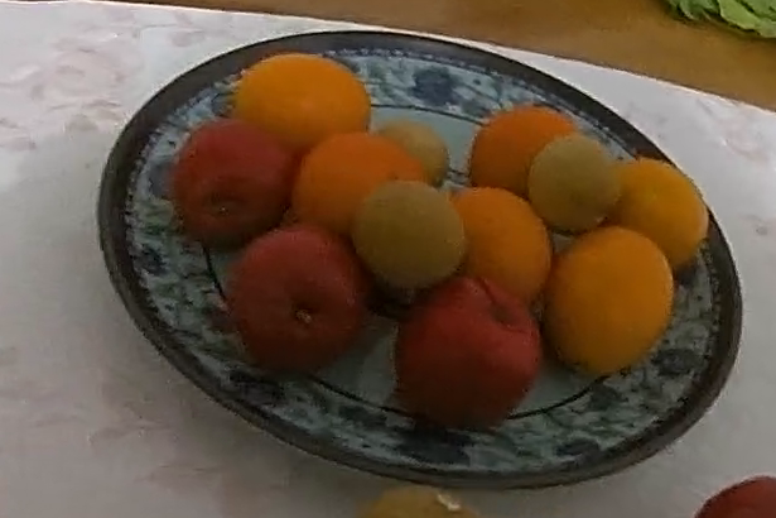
[request] Relative to the blue-patterned plate at (574, 427), is steering to the left a move away from or toward it?
[reply] away from
[request] Would the test x < width / 2 evaluate to true for the blue-patterned plate at (574, 427)?
[reply] no
